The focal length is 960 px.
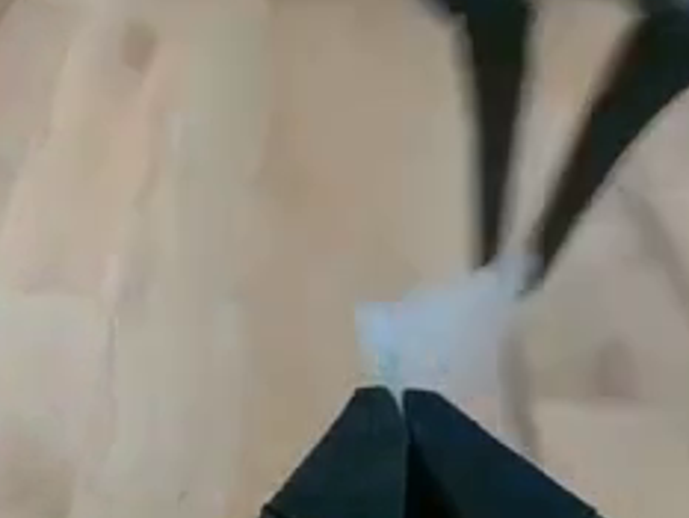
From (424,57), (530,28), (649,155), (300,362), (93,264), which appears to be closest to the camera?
(530,28)

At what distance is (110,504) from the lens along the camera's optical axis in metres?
0.25

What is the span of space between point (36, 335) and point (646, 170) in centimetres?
25.9

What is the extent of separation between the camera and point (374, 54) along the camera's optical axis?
17.91 inches

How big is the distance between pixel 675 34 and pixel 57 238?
20.9cm

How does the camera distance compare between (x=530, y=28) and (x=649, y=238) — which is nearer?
(x=530, y=28)

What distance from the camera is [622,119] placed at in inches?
9.13

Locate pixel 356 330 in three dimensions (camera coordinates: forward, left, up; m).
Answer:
(0.314, -0.004, -0.023)

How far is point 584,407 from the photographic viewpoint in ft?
0.99

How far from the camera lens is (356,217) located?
358mm

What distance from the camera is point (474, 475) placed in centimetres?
8.3

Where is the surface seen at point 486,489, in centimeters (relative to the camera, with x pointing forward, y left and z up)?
(7.9, -1.2, -1.9)

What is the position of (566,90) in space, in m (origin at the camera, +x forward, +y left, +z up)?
(0.452, -0.103, 0.079)

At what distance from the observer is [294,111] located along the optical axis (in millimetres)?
407

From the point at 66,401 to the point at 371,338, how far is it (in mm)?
97

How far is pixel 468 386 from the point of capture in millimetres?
302

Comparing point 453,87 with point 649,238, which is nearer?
point 649,238

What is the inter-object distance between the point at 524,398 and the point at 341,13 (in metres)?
0.25

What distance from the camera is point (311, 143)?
392mm

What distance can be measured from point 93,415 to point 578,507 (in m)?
0.22

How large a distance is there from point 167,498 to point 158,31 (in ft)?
0.85

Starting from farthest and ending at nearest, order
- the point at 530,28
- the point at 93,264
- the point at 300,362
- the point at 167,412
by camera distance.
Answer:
the point at 93,264 > the point at 300,362 > the point at 167,412 > the point at 530,28

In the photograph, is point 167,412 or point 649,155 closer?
point 167,412
